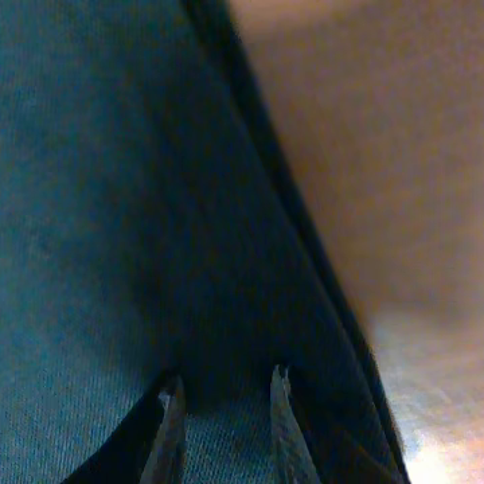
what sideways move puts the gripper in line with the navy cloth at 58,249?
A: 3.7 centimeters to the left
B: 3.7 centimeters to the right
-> A
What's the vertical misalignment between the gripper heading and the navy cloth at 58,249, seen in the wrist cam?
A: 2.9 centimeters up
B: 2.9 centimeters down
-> A
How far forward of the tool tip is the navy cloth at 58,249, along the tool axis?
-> 1.5 centimeters
